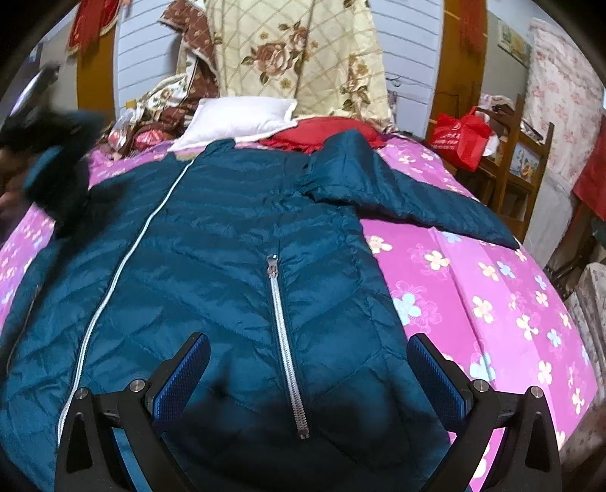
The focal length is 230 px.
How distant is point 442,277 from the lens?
0.852 feet

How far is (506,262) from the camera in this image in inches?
11.88

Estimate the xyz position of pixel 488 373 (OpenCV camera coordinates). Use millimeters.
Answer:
(184, 105, 163)

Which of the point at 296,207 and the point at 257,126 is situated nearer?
the point at 296,207

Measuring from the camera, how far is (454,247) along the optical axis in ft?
1.02

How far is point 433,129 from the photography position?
3.377 ft

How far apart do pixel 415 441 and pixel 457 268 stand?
0.24 m

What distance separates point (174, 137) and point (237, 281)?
92.2 centimetres

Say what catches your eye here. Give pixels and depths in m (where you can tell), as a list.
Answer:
- red bag [460,138]: 0.800 m
- dark teal quilted jacket [235,242]: 0.240 m
- floral quilt [299,57]
- red cloth [322,131]: 0.620 m
- pink flowered bed [474,288]: 0.249 m
- white pillow [239,117]: 0.649 m

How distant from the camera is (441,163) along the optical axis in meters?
0.65

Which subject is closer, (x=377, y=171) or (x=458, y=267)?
(x=458, y=267)

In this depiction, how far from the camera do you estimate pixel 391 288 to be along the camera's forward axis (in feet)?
0.79

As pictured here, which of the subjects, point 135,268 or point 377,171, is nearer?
point 135,268

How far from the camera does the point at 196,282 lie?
192 mm

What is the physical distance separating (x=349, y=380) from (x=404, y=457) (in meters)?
0.07

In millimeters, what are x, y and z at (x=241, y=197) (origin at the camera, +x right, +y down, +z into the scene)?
(-93, -104, 320)

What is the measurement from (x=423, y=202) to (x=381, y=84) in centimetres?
69.4

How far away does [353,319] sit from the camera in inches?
7.13
